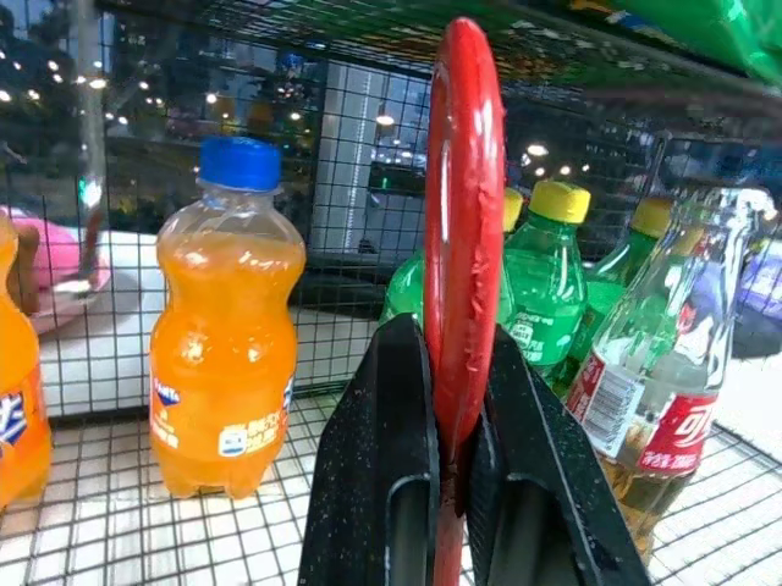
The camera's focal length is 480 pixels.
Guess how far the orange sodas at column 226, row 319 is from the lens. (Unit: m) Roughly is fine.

The camera is 0.21 metres from the orange sodas at column 226, row 319.

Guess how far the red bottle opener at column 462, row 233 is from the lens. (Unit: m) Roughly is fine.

The camera is 0.06 metres from the red bottle opener at column 462, row 233.

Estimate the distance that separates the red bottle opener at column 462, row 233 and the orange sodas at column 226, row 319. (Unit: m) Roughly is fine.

About 0.17 metres.

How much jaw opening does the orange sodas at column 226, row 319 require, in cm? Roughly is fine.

About 6 centimetres.

